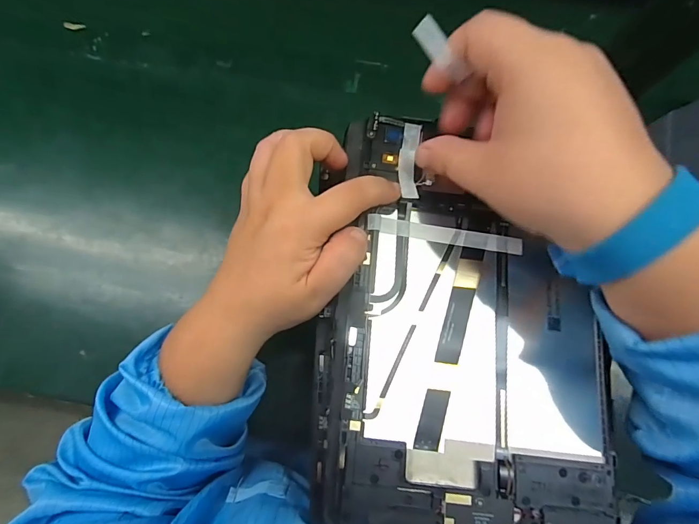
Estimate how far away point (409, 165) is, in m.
0.231
